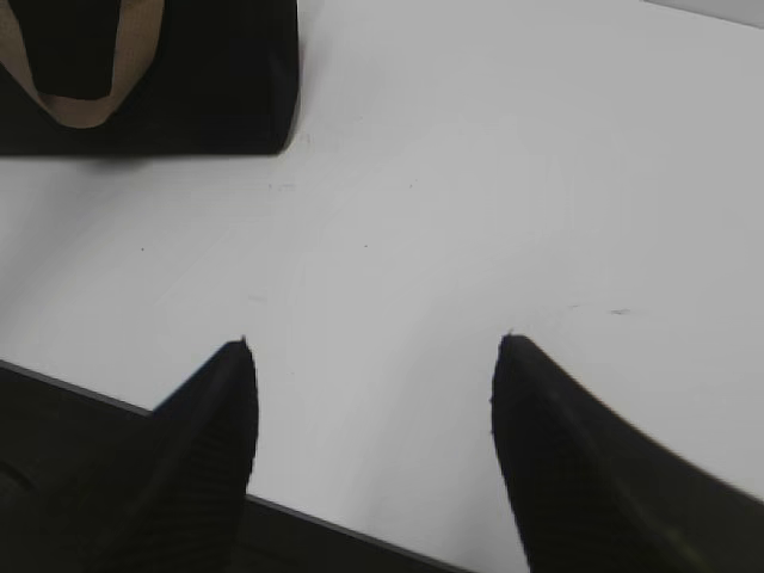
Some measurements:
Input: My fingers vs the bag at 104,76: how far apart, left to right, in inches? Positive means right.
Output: -7.1
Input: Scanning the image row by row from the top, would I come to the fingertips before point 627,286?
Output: no
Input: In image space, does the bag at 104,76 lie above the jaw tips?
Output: yes
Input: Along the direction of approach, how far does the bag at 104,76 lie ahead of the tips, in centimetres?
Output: 32.3
